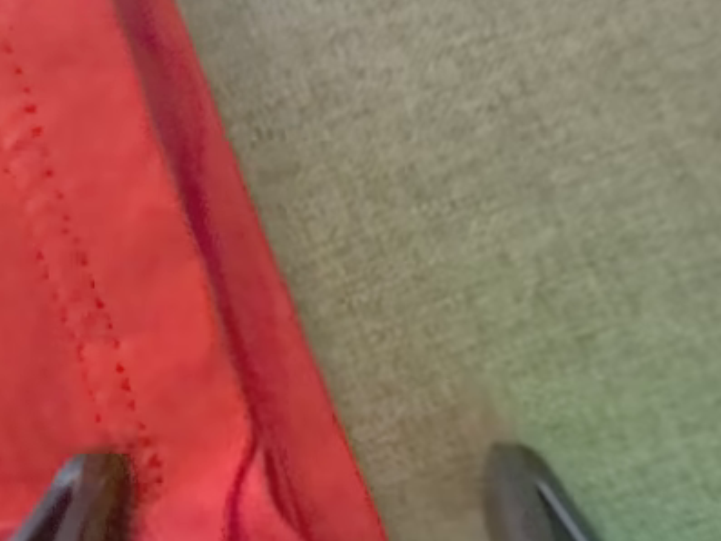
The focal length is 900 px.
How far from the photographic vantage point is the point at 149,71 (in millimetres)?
112

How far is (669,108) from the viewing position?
11.2 centimetres

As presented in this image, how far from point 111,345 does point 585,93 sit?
0.06m

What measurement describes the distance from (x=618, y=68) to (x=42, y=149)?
70mm

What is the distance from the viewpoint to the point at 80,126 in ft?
0.35

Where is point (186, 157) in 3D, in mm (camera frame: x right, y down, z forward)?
(-21, -14, 111)

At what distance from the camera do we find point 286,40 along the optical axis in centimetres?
12.1

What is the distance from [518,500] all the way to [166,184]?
0.05 metres

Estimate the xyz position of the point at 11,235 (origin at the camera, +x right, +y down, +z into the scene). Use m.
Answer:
(-0.042, -0.004, 0.106)

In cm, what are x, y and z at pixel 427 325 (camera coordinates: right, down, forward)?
(0.8, 0.7, 10.5)

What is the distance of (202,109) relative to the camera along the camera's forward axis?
0.376 ft

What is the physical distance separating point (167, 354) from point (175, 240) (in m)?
0.01

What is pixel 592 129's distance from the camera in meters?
0.11

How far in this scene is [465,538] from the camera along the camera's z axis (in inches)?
3.83

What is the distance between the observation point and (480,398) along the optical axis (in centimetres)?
10.2

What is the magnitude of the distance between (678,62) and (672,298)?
0.097 ft

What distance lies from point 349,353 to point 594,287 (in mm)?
29

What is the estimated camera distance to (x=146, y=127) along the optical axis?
107mm
